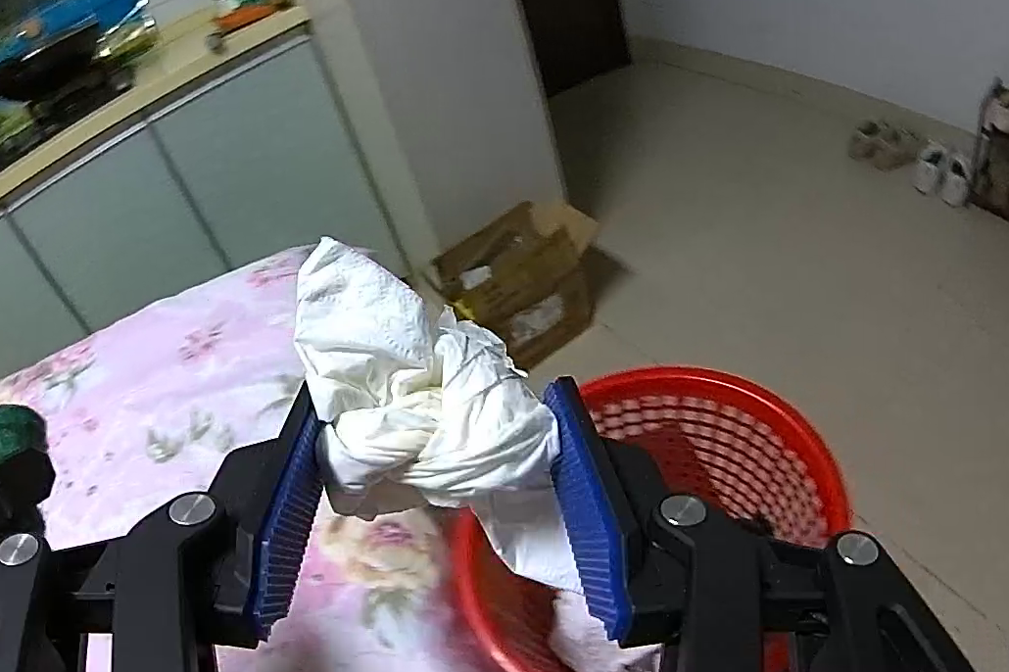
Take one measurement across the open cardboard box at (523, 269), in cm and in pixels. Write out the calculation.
True span ≈ 30.3 cm
Opposite edges: (493, 221), (569, 341)
Span in the image = sqrt((569 - 493)^2 + (341 - 221)^2) = 142 px
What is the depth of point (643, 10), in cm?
222.9
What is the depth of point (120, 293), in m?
1.20
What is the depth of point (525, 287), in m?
1.16
